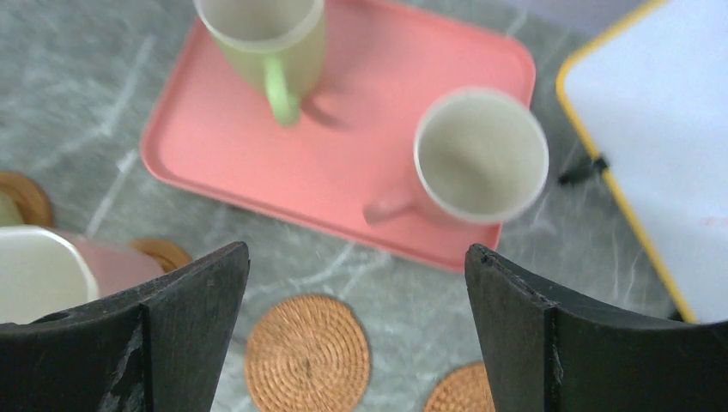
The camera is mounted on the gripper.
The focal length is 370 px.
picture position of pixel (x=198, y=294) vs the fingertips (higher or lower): Lower
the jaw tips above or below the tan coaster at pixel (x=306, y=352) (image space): Above
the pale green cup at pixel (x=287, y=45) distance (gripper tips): 14.9 centimeters
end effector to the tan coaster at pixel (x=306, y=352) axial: 1.6 centimeters
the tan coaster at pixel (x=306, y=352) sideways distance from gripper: Left by 4.4 centimeters
